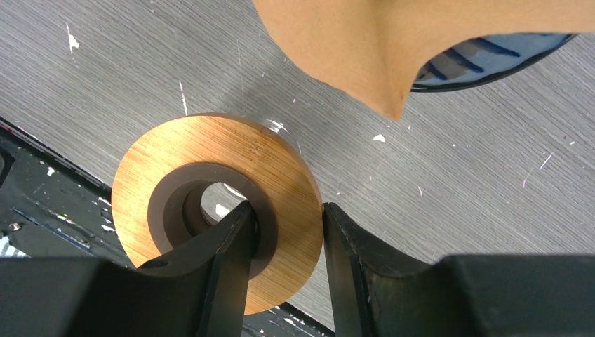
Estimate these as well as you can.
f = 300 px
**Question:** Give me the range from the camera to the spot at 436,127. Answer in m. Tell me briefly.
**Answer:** Around 0.268 m.

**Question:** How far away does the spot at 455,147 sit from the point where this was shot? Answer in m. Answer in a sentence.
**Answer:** The spot at 455,147 sits about 0.272 m away.

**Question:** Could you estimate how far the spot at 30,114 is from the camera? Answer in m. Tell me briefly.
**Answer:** Close to 0.277 m.

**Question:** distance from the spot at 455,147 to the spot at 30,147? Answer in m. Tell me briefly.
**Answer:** Close to 0.397 m.

